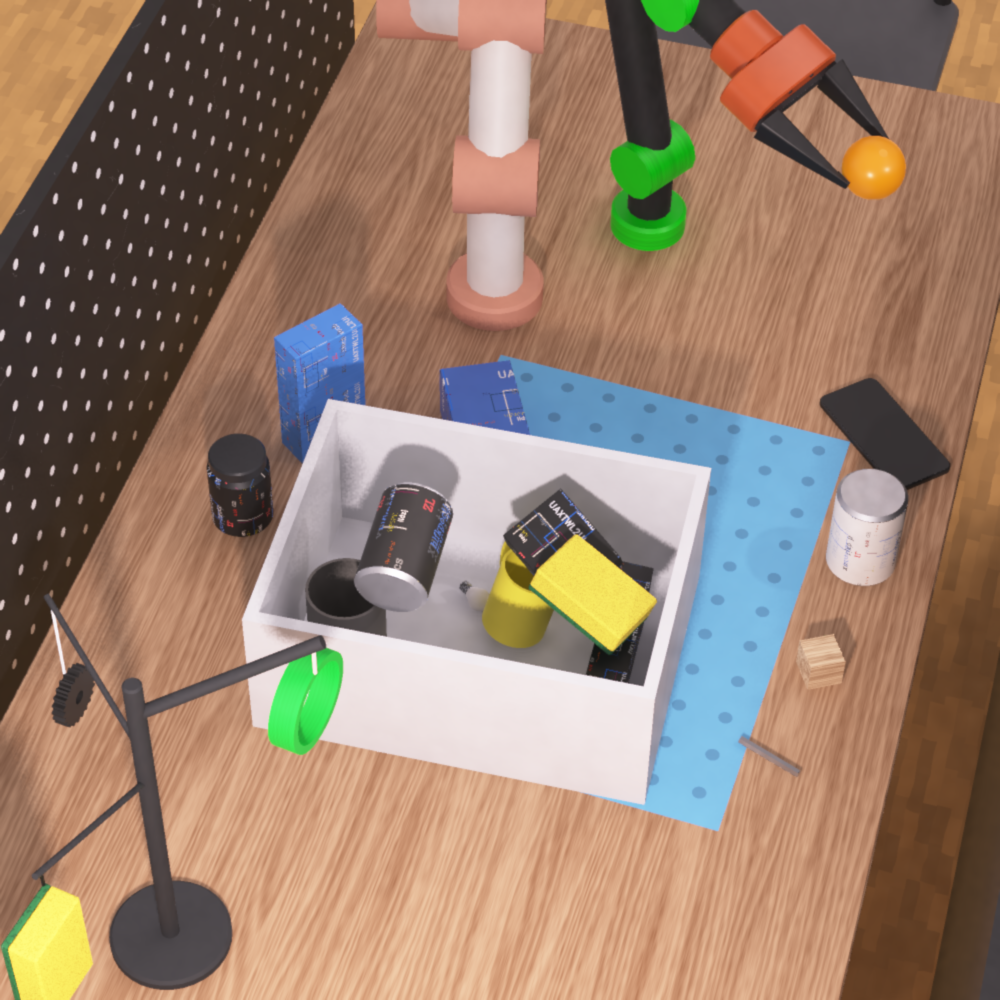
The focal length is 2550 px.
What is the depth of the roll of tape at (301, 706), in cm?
209.3
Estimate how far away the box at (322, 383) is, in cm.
284.7
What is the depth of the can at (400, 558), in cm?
251.0
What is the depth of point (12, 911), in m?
2.41
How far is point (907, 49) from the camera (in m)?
3.77
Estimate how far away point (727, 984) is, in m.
2.37
